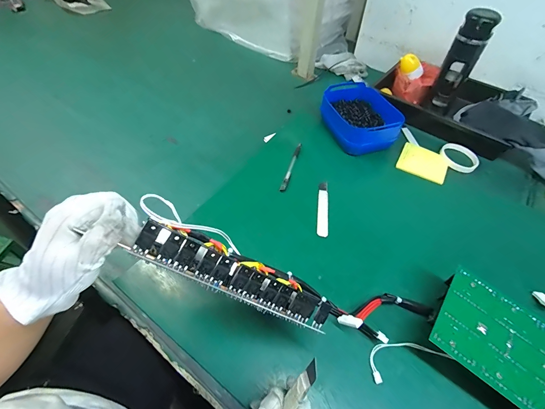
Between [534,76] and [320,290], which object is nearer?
[320,290]

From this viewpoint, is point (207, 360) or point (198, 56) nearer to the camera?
point (207, 360)

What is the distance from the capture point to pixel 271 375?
426 millimetres

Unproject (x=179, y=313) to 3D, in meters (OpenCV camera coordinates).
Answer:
(-0.153, 0.180, 0.471)

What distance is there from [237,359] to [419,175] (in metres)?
0.549

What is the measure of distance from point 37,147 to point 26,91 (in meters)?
0.251

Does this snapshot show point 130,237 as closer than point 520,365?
Yes

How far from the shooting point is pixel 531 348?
0.382 meters

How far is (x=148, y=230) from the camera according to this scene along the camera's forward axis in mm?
259

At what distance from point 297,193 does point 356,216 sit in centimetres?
13.0

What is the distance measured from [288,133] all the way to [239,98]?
23.3 centimetres

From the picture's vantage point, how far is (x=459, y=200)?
618 mm

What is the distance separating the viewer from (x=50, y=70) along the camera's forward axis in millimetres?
924

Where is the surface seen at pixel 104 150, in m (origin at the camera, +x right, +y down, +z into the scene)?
(-0.447, -0.144, 0.758)

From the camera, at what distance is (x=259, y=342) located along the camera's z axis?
1.496ft

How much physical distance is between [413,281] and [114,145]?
77.4 cm

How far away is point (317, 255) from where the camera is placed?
524mm

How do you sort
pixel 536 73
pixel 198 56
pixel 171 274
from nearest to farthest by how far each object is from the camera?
pixel 171 274 → pixel 536 73 → pixel 198 56

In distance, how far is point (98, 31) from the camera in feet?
3.498

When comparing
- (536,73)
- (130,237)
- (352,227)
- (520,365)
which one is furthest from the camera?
(536,73)

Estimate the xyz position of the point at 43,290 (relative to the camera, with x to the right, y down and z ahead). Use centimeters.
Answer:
(-19.2, 7.2, 23.9)

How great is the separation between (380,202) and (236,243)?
0.327 meters

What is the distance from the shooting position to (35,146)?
76.5cm
